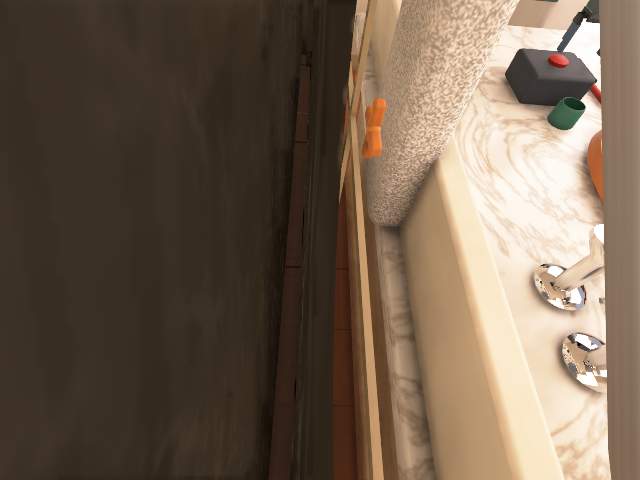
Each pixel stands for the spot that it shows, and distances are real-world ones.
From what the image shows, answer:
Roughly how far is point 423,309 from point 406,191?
0.675 feet

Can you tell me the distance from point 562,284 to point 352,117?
1.812 ft

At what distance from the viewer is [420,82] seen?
420 millimetres

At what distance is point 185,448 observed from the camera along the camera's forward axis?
23.9 centimetres

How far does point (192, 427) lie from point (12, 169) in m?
0.234

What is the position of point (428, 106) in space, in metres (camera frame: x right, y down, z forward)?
(0.146, -0.179, 0.439)

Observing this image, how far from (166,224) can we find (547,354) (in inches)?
25.55

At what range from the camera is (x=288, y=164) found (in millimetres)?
1448

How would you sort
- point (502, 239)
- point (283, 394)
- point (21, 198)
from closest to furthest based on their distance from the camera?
point (21, 198)
point (502, 239)
point (283, 394)

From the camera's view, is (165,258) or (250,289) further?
(250,289)

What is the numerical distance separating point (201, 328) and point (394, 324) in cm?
39.6

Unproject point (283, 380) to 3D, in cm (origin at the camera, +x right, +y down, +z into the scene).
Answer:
(-14.6, 56.2, 130.8)

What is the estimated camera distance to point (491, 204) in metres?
0.750

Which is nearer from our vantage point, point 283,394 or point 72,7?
point 72,7

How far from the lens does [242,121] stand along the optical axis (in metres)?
0.389

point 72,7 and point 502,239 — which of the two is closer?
point 72,7

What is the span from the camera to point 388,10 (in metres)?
0.883

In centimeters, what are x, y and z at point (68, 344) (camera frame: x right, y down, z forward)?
(-8.6, 3.6, 11.1)

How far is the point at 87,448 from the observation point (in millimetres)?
124

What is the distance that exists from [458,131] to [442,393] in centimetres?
70.0

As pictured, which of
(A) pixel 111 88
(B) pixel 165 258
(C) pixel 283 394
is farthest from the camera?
(C) pixel 283 394

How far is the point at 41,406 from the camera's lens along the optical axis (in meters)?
0.101

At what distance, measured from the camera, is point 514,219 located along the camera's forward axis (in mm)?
730
